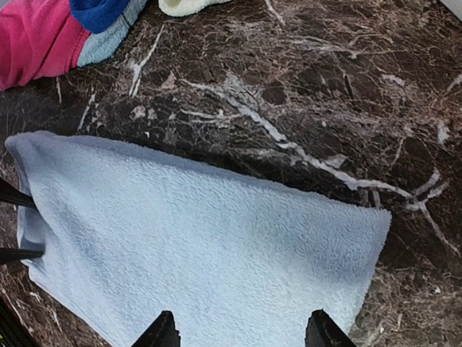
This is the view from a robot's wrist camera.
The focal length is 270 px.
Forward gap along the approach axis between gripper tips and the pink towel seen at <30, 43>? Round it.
6 inches.
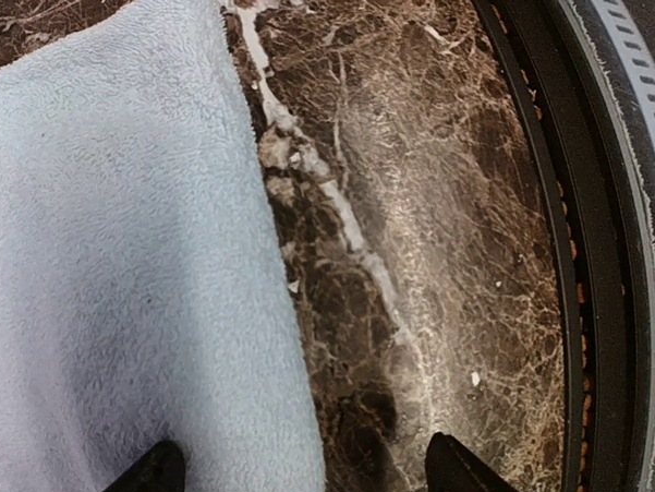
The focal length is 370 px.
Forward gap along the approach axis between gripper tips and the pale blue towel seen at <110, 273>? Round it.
1 inch.
